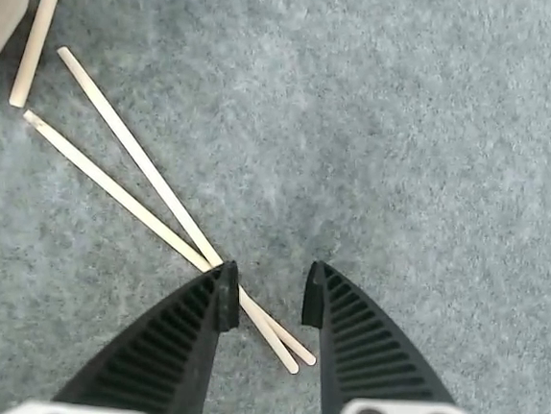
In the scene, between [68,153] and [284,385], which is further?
[284,385]

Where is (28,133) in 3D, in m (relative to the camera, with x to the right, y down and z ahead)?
(-0.104, -0.031, 0.183)

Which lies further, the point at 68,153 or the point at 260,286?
the point at 260,286

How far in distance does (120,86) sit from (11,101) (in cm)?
4.4

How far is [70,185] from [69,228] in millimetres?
19

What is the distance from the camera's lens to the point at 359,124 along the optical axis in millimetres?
254

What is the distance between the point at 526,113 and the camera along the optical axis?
31.6 cm

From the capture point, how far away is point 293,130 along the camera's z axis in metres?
0.236

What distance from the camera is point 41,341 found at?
187 mm

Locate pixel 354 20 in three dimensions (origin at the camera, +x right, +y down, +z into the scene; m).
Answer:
(0.046, -0.107, 0.251)

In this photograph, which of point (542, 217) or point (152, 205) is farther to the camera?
point (542, 217)

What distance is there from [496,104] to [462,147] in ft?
0.147

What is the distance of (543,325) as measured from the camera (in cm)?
32.7

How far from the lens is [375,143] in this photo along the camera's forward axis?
0.259 m

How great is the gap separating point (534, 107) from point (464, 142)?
74 mm

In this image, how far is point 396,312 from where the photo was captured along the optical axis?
26.9 cm

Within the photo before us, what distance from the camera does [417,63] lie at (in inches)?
10.62

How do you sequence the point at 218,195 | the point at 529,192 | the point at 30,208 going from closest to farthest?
1. the point at 30,208
2. the point at 218,195
3. the point at 529,192

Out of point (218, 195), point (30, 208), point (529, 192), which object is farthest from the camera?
point (529, 192)

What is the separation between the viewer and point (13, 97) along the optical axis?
177 millimetres

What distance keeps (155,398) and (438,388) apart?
0.178ft

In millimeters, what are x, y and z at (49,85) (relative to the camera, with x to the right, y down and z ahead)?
(-97, -52, 186)

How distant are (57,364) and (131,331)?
118 mm
